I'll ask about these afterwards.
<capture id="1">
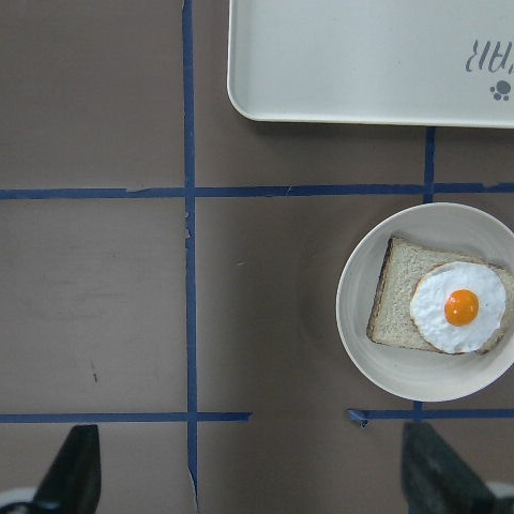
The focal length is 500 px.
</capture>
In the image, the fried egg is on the right.
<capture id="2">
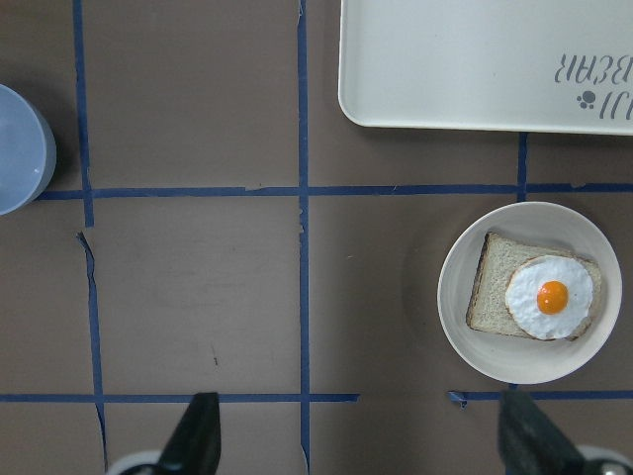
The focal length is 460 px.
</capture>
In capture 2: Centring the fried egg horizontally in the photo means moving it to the left.
